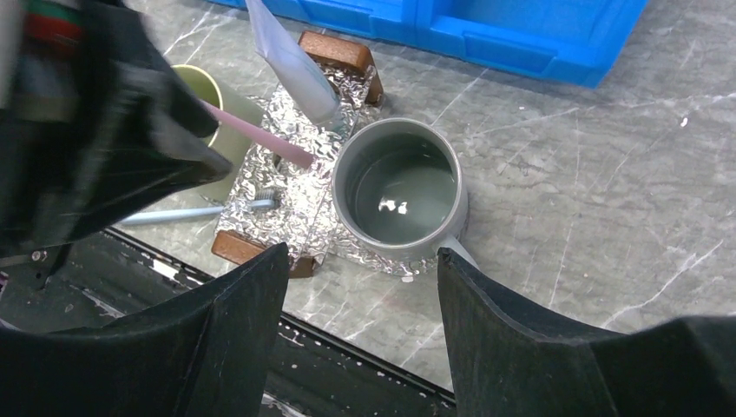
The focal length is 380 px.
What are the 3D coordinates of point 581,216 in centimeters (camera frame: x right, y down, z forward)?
(17.2, 0.8, 31.2)

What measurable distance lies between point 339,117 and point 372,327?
18.0cm

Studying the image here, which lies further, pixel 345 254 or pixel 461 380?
pixel 345 254

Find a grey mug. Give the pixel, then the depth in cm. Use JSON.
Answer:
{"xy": [402, 186], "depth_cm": 34.0}

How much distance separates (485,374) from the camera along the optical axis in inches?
3.20

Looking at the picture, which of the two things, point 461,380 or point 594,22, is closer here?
point 461,380

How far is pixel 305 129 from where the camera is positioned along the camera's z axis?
0.977 feet

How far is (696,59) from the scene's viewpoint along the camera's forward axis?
1.036 feet

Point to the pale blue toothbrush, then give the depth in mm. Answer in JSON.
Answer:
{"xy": [177, 215], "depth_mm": 381}

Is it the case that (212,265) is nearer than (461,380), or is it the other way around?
(461,380)

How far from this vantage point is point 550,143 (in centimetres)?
32.6

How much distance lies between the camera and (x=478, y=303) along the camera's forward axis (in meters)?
0.09

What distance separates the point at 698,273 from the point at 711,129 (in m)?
0.12

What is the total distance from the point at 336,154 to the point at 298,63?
0.07 m

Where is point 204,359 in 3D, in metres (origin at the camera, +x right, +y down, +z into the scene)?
(-0.035, 0.032, 0.077)

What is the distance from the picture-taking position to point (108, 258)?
0.39 m

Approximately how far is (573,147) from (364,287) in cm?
21.8

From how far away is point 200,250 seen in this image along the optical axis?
1.220ft

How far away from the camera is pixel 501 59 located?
31.2 centimetres

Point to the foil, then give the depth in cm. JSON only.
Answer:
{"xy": [297, 206], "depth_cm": 28.9}
